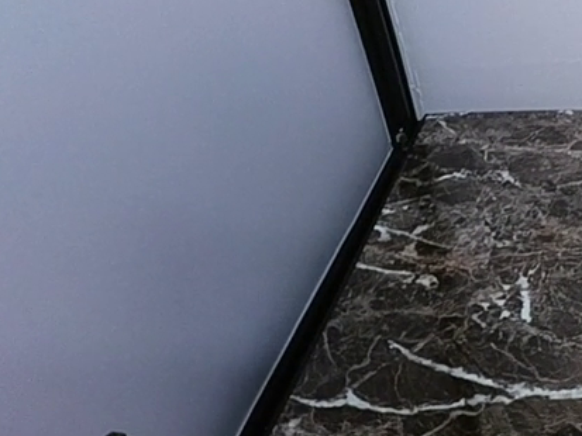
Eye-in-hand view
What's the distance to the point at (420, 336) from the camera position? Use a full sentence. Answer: Relative to the camera, the point at (420, 336) sits at a depth of 29.6 cm.
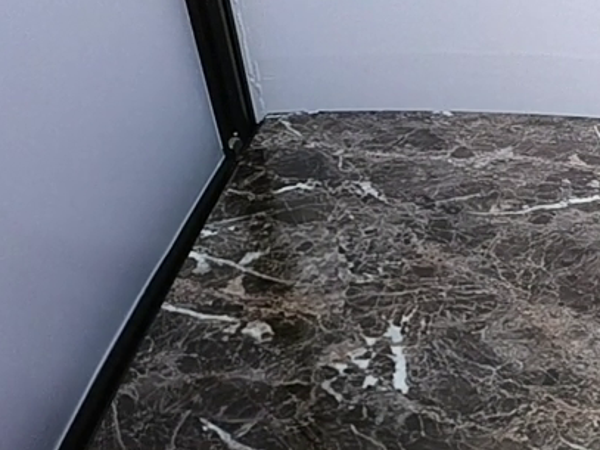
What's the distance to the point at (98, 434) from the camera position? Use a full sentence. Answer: Relative to the camera, the point at (98, 434) sits at a depth of 21.0 cm.
